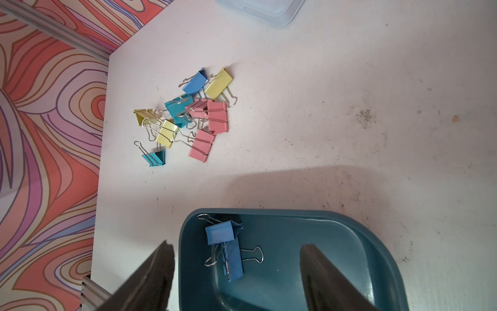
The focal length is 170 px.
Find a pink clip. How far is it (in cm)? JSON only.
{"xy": [204, 138], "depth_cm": 32.6}
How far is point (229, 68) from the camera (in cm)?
32.9
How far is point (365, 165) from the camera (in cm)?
20.2
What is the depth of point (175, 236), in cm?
34.8
